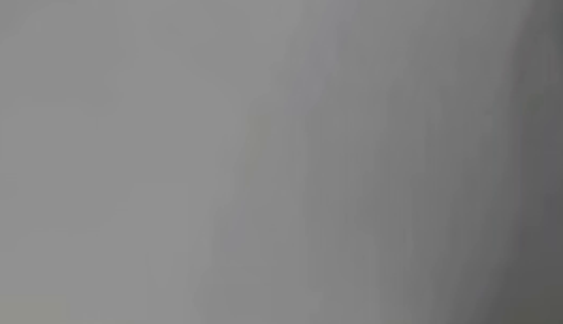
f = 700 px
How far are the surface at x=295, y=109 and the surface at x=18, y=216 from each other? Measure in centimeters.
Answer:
30.0 centimeters
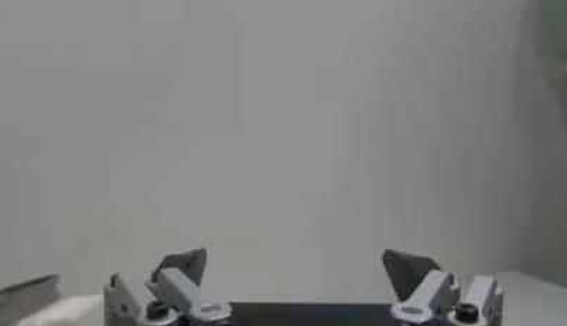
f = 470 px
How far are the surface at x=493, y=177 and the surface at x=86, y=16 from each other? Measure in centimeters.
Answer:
66.8 centimeters
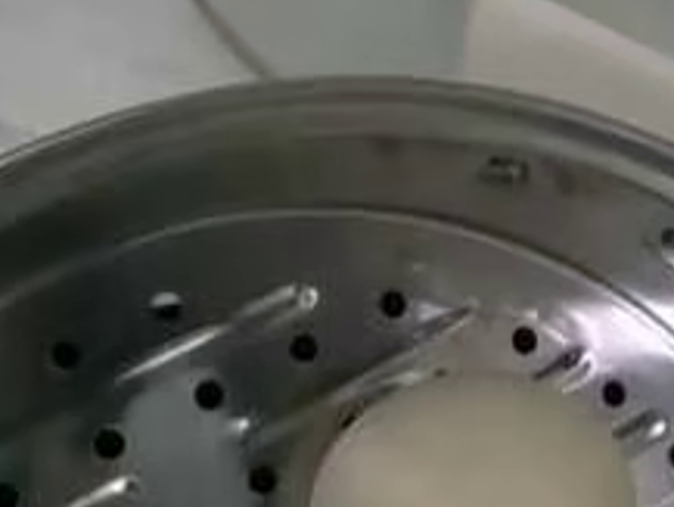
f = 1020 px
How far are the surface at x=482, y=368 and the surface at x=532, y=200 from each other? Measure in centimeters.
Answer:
4.7 centimeters
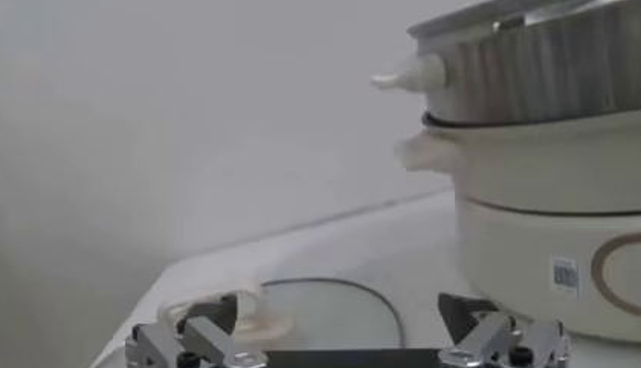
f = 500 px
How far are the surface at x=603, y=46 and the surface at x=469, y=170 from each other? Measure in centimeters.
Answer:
11.8 centimeters
